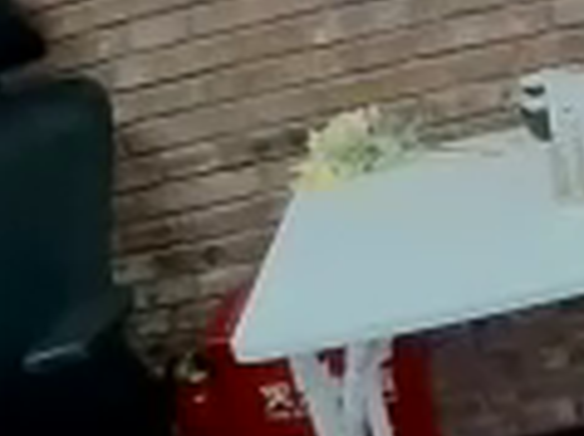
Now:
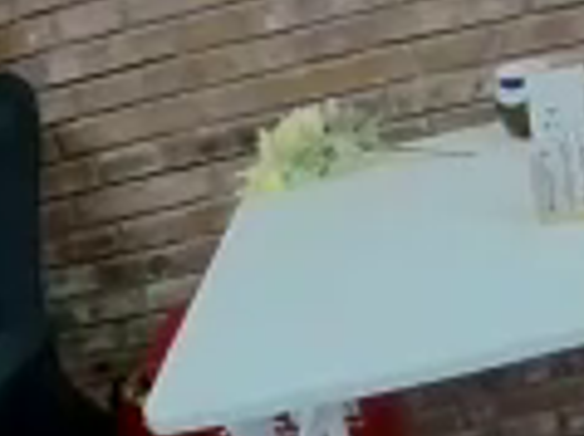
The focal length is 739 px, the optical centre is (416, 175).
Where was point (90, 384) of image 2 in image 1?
[151, 362]
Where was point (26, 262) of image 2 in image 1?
[97, 249]
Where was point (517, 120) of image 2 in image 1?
[539, 122]
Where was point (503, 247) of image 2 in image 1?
[526, 223]
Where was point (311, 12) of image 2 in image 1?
[357, 27]
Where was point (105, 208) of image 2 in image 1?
[165, 201]
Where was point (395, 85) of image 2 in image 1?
[430, 94]
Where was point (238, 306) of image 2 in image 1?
[303, 270]
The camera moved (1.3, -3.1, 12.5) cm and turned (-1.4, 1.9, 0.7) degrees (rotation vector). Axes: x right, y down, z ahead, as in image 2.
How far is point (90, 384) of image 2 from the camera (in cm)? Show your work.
Same point in image 1: (151, 362)
Lens distortion: too large to triangulate
Depth ≈ 123.3 cm
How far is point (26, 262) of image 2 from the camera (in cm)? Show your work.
Same point in image 1: (97, 249)
Lens distortion: too large to triangulate
Depth ≈ 94.7 cm
